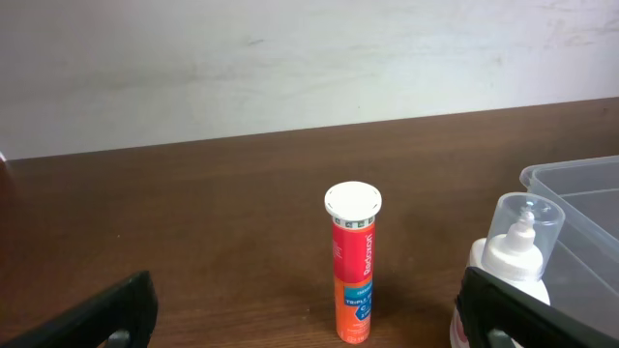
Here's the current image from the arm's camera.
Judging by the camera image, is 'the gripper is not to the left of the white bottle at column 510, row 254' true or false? false
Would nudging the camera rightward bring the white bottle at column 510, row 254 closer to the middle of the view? yes
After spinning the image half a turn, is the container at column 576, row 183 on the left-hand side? yes
